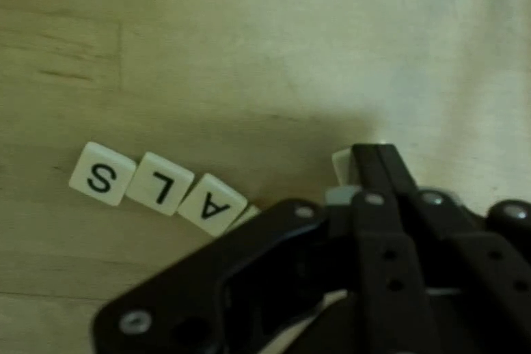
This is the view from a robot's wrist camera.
the tile located at 162,181 depth estimate - 0.175 meters
true width of the tile located at 162,181 - 0.019 meters
